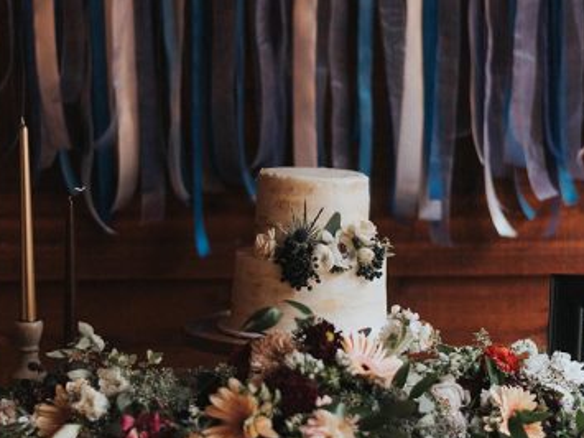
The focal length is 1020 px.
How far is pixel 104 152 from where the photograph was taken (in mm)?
1434

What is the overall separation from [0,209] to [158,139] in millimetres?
266

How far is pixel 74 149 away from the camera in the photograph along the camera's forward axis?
1462mm

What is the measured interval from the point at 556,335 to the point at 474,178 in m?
0.41

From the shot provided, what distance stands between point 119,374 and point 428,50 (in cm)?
68

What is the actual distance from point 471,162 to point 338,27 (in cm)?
28

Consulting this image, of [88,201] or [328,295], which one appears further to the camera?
[88,201]

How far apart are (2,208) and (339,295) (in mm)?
629

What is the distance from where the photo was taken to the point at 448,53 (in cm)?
143

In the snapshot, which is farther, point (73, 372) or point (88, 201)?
point (88, 201)

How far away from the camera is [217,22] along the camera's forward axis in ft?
4.67

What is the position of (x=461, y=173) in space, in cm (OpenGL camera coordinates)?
(25, 7, -150)

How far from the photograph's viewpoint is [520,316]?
5.10 feet

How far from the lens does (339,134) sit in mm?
1455

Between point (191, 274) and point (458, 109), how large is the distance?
0.46 meters

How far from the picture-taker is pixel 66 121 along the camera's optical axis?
1450 mm

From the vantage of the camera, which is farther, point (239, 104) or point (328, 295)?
point (239, 104)

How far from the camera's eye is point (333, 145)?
1458 millimetres

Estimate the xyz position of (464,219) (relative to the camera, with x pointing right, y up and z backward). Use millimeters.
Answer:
(259, -1, -1519)

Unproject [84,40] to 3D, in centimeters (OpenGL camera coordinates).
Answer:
(-29, 25, -141)

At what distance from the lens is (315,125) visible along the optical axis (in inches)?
56.6
